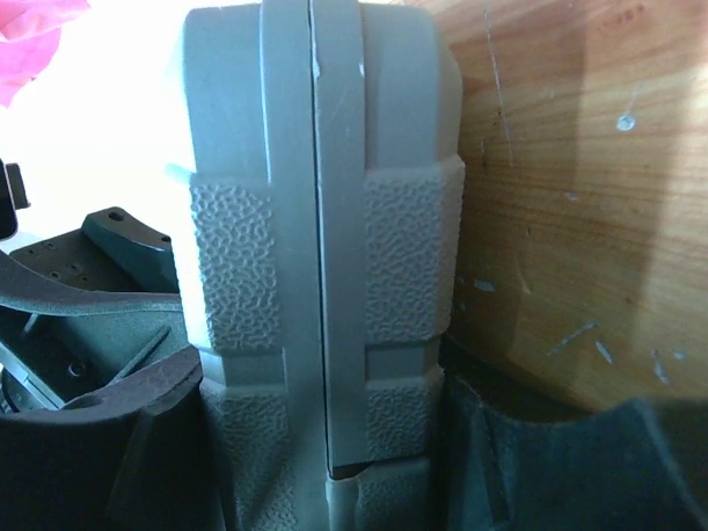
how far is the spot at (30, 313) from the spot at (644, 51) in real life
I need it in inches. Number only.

8.1

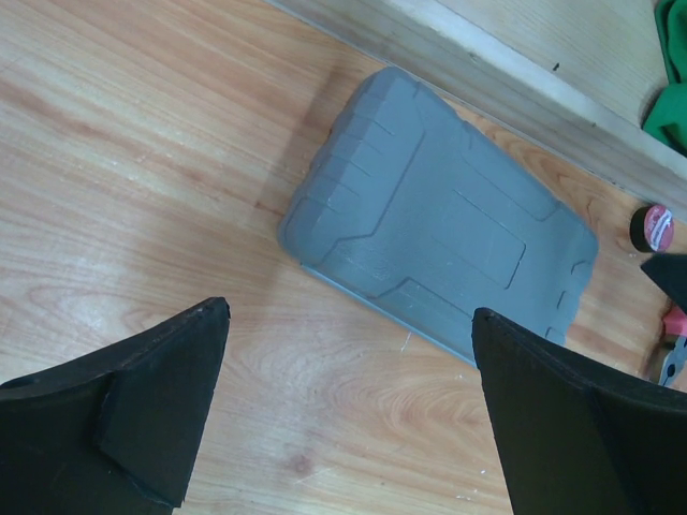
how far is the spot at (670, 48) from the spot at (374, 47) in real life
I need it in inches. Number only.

11.6

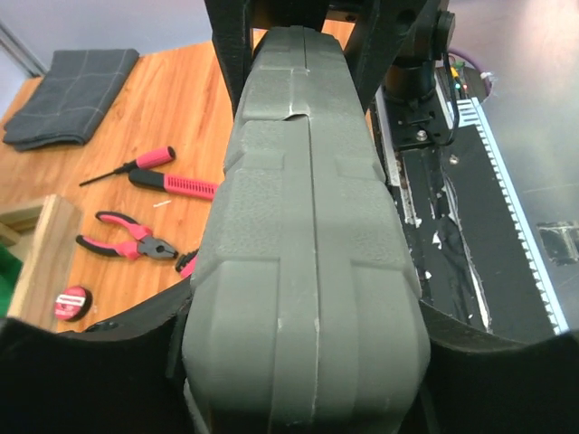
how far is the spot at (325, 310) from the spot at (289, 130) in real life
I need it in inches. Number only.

2.4

